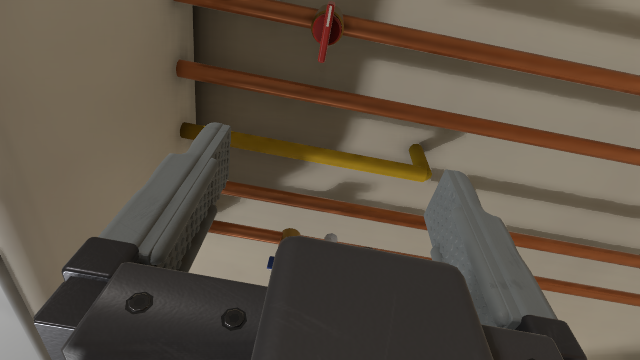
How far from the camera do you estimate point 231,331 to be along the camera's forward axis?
6.3 cm

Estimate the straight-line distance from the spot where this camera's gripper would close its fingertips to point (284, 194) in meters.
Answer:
0.273

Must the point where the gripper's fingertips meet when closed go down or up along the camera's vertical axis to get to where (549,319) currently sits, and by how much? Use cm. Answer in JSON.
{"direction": "down", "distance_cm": 4.0}

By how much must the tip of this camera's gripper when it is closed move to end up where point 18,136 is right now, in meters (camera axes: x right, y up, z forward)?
(-0.156, 0.018, 0.013)

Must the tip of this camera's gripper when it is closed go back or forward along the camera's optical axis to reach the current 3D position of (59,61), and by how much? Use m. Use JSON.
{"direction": "forward", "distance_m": 0.031}

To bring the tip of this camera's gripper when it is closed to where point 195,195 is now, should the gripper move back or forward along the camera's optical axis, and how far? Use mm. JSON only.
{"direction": "back", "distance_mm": 50}

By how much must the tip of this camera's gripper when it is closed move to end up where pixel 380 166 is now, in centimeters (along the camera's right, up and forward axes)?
(6.2, 1.2, 23.1)

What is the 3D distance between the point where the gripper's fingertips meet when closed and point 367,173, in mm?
323

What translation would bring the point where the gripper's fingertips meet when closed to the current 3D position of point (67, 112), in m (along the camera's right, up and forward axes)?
(-0.154, 0.036, 0.044)

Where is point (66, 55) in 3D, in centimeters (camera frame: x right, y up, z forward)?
(-14.2, 7.0, 19.3)

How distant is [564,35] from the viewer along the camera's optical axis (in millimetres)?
364

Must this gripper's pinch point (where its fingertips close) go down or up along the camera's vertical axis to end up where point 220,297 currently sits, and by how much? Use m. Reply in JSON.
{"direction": "down", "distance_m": 0.027}

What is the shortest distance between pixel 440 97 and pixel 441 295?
39.6 centimetres

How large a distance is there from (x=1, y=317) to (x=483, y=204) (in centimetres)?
51.7

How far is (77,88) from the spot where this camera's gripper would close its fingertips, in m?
0.168

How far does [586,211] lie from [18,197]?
0.619 m

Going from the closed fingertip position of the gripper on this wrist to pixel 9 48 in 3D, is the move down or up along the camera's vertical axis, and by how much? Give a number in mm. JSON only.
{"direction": "up", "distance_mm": 57}

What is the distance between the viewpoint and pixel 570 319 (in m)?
0.623

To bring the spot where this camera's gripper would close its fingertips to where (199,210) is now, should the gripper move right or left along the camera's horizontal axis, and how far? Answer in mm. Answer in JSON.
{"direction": "left", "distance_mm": 49}

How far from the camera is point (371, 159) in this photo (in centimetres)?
39.1
